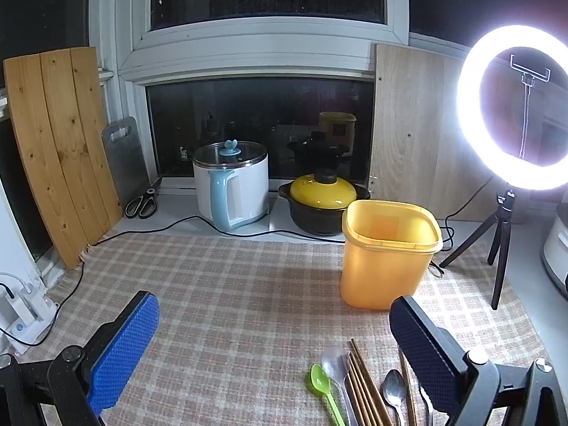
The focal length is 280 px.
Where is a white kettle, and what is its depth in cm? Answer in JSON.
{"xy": [232, 189], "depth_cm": 55.2}
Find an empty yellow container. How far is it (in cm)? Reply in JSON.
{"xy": [386, 257], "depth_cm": 33.7}
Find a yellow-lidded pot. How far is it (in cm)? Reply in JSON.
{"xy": [323, 202], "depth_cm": 54.0}
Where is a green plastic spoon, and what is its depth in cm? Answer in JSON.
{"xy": [336, 418], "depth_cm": 25.5}
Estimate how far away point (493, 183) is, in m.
0.567
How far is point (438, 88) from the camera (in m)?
0.504
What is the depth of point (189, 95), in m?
0.678
